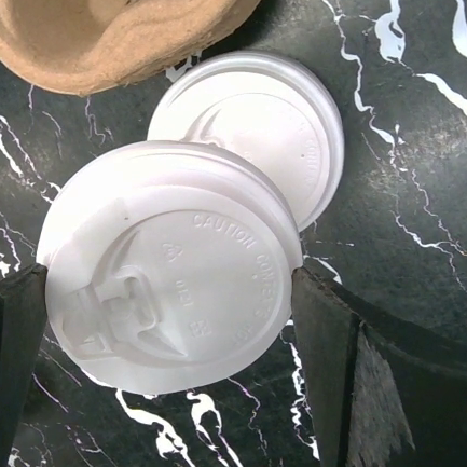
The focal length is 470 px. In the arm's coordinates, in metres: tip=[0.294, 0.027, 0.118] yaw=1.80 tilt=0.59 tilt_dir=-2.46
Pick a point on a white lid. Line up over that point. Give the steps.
White lid: pixel (173, 268)
Going straight down, the gripper lands at: (168, 274)
Offset right in the image ≈ 0.003 m
Offset up in the image ≈ 0.005 m
Image right, in the arm's axes = (cos(yaw), sin(yaw)) = (cos(1.80), sin(1.80)) = (-0.227, 0.974)
Image up, in the arm's axes = (-sin(yaw), cos(yaw)) = (-0.974, -0.227)
Move = offset right * image right + offset up * image up = 0.003 * (-0.227, 0.974) + 0.005 * (-0.974, -0.227) = (-0.006, 0.002) m
New position = tip + move = (0.294, 0.027) + (-0.006, 0.002) = (0.288, 0.029) m
Length of the move = sqrt((-0.006)^2 + 0.002^2) = 0.006 m
Already lined up (within 0.02 m)? 0.006 < 0.02, so yes
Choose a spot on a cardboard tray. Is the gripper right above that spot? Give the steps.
Cardboard tray: pixel (101, 9)
Going straight down, the gripper lands at: (168, 274)
Offset right in the image ≈ -0.049 m
Offset up in the image ≈ 0.082 m
Image right, in the arm's axes = (cos(yaw), sin(yaw)) = (cos(1.80), sin(1.80)) = (-0.227, 0.974)
Image up, in the arm's axes = (-sin(yaw), cos(yaw)) = (-0.974, -0.227)
Move = offset right * image right + offset up * image up = -0.049 * (-0.227, 0.974) + 0.082 * (-0.974, -0.227) = (-0.069, -0.066) m
New position = tip + move = (0.294, 0.027) + (-0.069, -0.066) = (0.225, -0.039) m
Length of the move = sqrt((-0.069)^2 + (-0.066)^2) = 0.095 m
Lined up (within 0.02 m)? 0.095 >= 0.02, so no
